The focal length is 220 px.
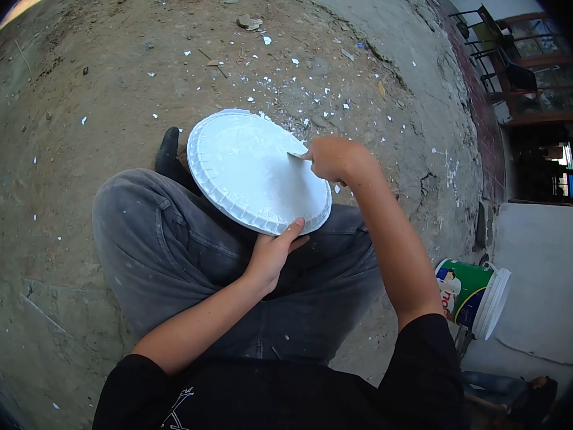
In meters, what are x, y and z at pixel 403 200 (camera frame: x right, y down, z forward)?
(0.405, -0.052, 0.686)

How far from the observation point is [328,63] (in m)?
0.578

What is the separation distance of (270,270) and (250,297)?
0.051 m

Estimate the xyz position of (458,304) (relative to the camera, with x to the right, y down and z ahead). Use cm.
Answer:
(71.6, 36.5, 64.5)

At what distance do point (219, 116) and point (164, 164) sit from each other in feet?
0.494

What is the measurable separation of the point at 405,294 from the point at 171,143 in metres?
0.453

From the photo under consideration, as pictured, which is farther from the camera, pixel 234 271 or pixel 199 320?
pixel 234 271

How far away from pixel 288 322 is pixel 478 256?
5.348 feet

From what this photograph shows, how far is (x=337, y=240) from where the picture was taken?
41.0 cm

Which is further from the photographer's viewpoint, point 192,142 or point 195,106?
point 195,106

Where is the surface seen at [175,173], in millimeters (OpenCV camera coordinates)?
(-201, -76, 361)

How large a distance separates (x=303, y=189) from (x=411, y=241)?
0.230m

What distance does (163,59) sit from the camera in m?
0.392

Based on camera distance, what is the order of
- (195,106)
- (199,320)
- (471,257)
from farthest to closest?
(471,257), (195,106), (199,320)

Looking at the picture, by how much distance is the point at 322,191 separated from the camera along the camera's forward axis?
0.456 m

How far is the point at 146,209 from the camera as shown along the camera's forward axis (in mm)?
244

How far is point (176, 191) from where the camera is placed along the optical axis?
299 millimetres

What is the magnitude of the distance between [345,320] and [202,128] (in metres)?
0.466

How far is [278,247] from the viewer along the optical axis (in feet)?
1.030

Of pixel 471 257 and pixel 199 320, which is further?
pixel 471 257

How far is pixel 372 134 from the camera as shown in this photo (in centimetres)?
65.8

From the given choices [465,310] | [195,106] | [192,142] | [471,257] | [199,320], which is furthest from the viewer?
[471,257]

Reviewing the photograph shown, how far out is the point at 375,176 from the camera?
0.256 m
